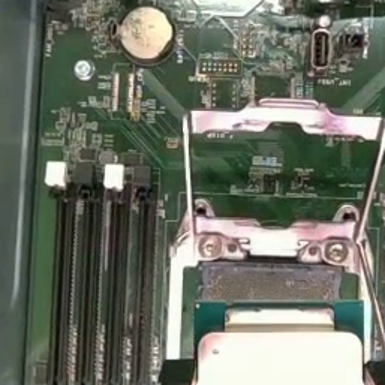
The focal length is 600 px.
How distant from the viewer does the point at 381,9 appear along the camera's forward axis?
0.717ft

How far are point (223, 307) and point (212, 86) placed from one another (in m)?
0.097

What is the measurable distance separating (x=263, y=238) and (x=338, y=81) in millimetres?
66

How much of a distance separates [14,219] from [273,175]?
0.313 feet

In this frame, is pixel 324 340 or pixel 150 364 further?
pixel 150 364

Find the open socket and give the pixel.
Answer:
(267, 283)

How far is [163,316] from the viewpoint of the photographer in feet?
0.743

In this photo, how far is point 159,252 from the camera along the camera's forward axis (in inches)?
8.91

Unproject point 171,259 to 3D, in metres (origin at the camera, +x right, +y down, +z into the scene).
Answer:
(-0.007, 0.025, 0.225)

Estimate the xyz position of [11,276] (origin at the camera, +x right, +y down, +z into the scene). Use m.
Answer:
(-0.064, 0.029, 0.220)

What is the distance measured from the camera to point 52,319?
0.747 ft

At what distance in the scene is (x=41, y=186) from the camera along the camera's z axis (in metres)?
0.229

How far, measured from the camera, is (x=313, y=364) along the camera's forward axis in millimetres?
149

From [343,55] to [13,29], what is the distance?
121 mm

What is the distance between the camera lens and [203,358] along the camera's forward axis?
6.04 inches

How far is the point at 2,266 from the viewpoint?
0.698 ft

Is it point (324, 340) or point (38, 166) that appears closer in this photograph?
point (324, 340)
